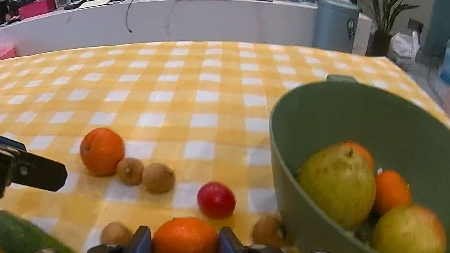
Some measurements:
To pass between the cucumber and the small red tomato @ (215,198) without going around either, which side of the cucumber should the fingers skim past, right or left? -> right
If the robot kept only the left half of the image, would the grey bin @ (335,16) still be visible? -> no
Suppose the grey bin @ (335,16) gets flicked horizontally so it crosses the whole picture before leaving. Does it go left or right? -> left
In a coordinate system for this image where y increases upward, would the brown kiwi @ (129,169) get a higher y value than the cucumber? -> yes
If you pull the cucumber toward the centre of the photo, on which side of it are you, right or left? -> right
